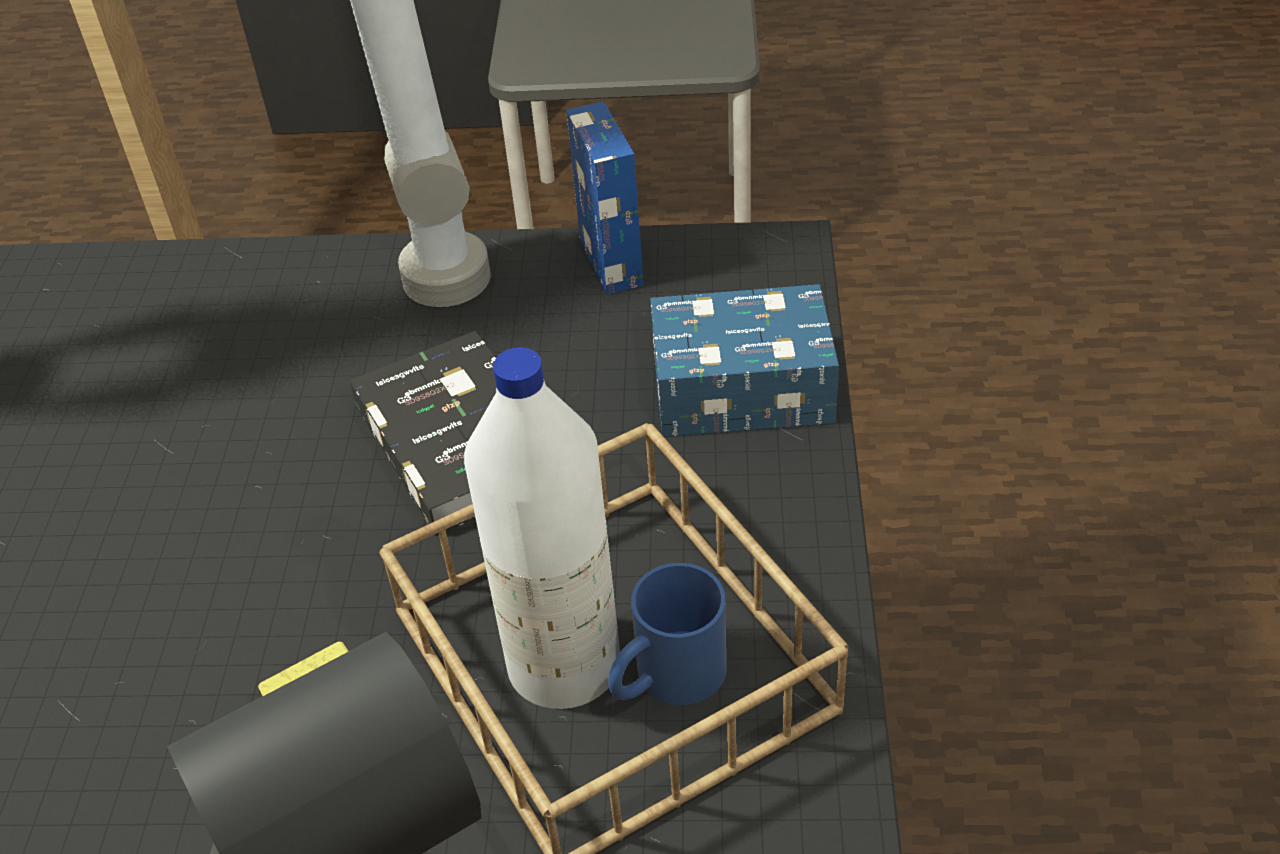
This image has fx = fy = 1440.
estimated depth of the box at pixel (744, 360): 124 cm
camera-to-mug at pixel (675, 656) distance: 103 cm
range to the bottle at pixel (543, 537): 94 cm
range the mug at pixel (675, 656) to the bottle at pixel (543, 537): 16 cm
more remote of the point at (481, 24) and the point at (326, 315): the point at (481, 24)
